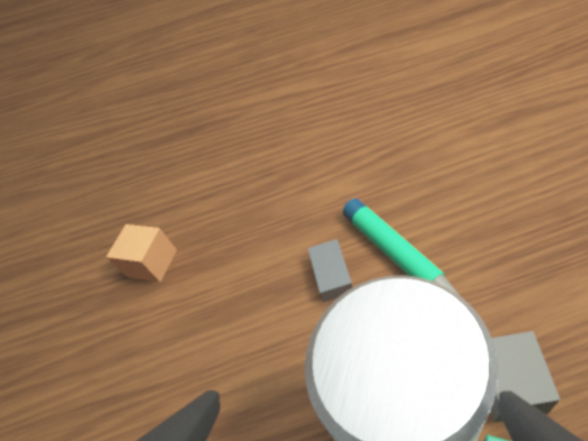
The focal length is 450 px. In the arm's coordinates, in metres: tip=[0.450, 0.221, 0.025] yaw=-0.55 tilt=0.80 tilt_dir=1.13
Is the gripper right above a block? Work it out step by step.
Block: at (523, 372)
Going straight down, the gripper lands at: (362, 411)
Error right in the picture ~ 0.078 m
Error up in the picture ~ 0.039 m
Picture right, in the arm's axes = (cos(yaw), sin(yaw)) = (cos(-0.55), sin(-0.55)) = (0.853, -0.523)
Picture up, in the arm's axes = (-sin(yaw), cos(yaw)) = (0.523, 0.853)
Move = error right * picture right + error up * picture up = 0.078 * (0.853, -0.523) + 0.039 * (0.523, 0.853) = (0.087, -0.008) m
Target = tip + move = (0.450, 0.221) + (0.087, -0.008) = (0.537, 0.213) m
Distance to move = sqrt(0.087**2 + (-0.008)**2) = 0.087 m
Lined up (within 0.02 m)? 0.087 >= 0.02, so no
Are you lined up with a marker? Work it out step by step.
Marker: at (393, 244)
Going straight down, the gripper lands at: (362, 411)
Error right in the picture ~ 0.013 m
Error up in the picture ~ 0.134 m
Picture right, in the arm's axes = (cos(yaw), sin(yaw)) = (cos(-0.55), sin(-0.55)) = (0.853, -0.523)
Picture up, in the arm's axes = (-sin(yaw), cos(yaw)) = (0.523, 0.853)
Move = error right * picture right + error up * picture up = 0.013 * (0.853, -0.523) + 0.134 * (0.523, 0.853) = (0.081, 0.108) m
Target = tip + move = (0.450, 0.221) + (0.081, 0.108) = (0.531, 0.329) m
Distance to move = sqrt(0.081**2 + 0.108**2) = 0.135 m
Lined up (within 0.02 m)? 0.135 >= 0.02, so no
